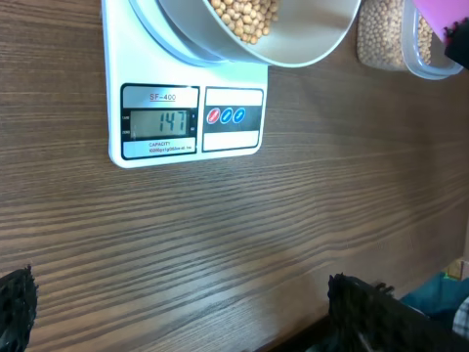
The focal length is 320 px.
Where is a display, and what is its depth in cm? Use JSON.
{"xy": [153, 122], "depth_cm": 24.1}
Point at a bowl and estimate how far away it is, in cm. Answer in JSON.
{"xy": [310, 29], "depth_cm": 23.5}
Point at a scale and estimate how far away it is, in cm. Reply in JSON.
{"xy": [186, 96], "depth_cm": 25.1}
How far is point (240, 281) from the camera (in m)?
0.344
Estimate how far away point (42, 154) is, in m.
0.218
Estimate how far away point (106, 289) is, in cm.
25.9
